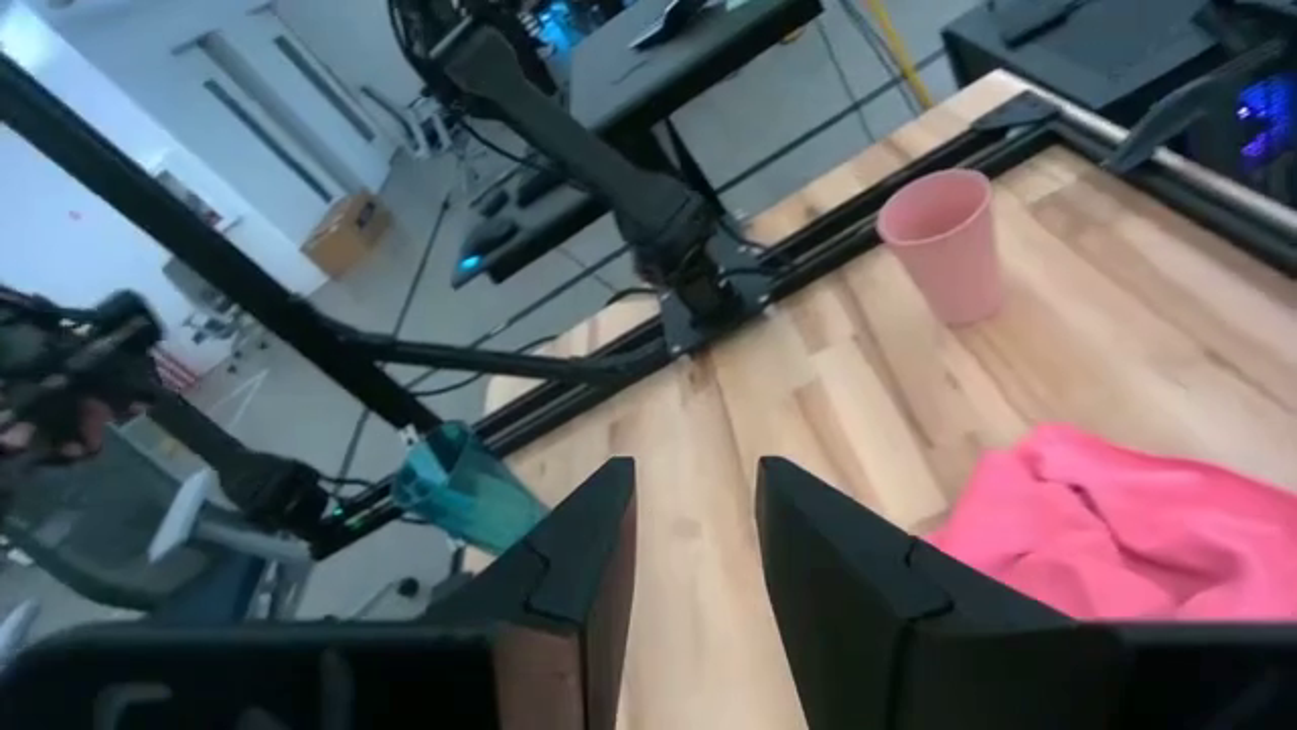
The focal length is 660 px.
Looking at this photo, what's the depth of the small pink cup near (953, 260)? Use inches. In this image, the depth of the small pink cup near (953, 260) is roughly 19.3 inches.
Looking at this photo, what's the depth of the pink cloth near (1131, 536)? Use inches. In this image, the depth of the pink cloth near (1131, 536) is roughly 14.4 inches.
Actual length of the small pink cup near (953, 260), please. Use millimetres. The longest side of the small pink cup near (953, 260) is approximately 121 millimetres.
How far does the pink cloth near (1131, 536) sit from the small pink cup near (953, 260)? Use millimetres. The small pink cup near (953, 260) and the pink cloth near (1131, 536) sit about 220 millimetres from each other.
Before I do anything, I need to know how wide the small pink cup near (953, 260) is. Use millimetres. In reality, the small pink cup near (953, 260) is 70 millimetres wide.
